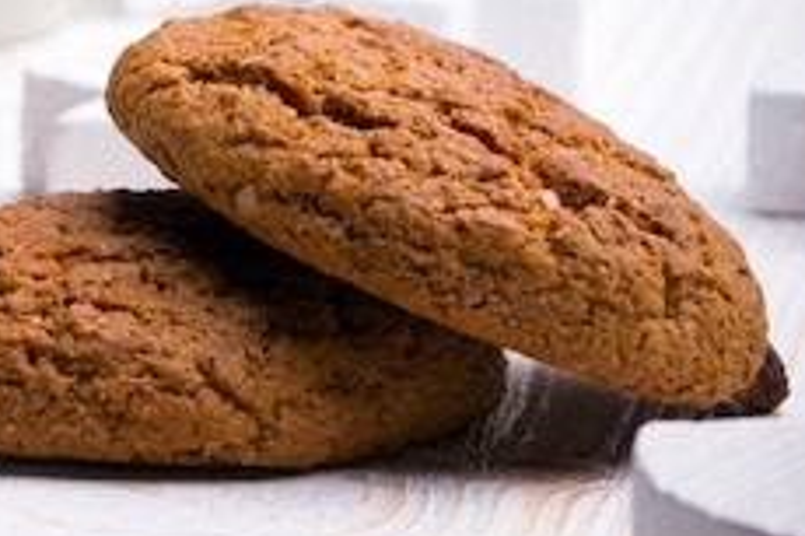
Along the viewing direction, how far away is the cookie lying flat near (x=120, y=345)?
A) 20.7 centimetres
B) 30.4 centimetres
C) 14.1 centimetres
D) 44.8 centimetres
D
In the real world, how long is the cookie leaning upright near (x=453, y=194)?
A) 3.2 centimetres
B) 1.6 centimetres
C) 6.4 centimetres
C
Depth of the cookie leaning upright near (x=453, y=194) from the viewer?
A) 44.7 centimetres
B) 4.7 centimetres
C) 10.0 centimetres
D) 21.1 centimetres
A
